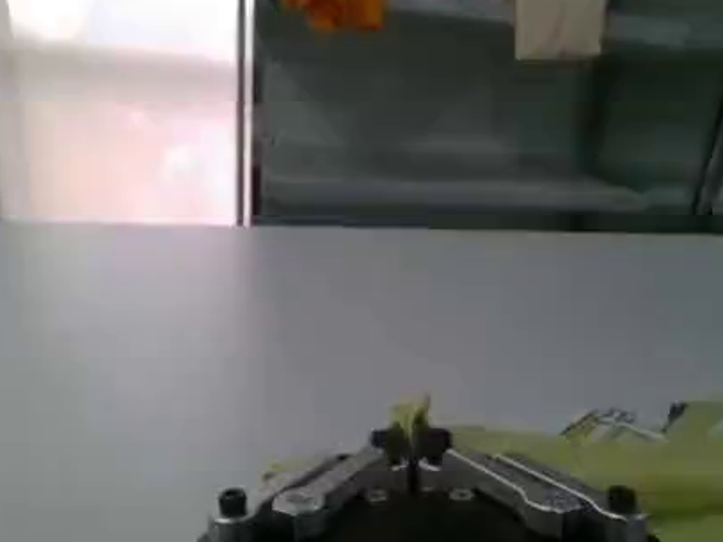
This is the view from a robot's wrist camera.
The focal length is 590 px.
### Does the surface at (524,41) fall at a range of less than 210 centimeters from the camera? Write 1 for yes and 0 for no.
1

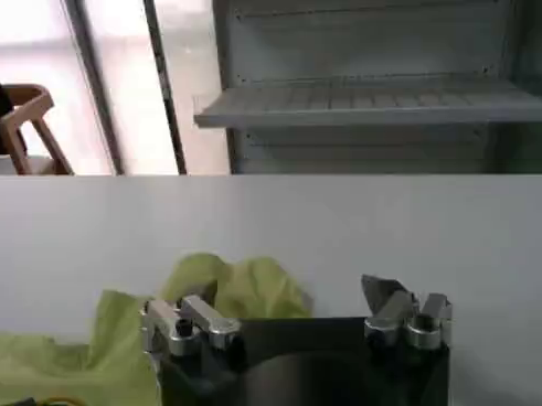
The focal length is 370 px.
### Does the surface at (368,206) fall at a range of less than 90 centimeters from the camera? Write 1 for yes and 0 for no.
1

